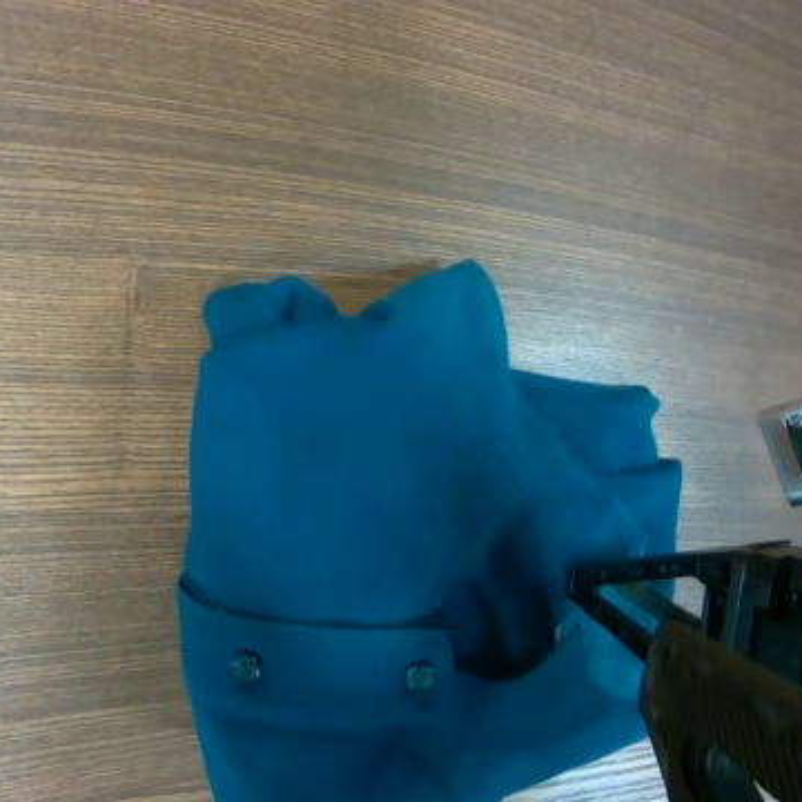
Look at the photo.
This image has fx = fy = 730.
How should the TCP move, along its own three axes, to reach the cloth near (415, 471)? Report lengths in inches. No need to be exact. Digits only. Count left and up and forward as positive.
-2, -3, 7

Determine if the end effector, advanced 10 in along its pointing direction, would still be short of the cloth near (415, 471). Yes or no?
No.

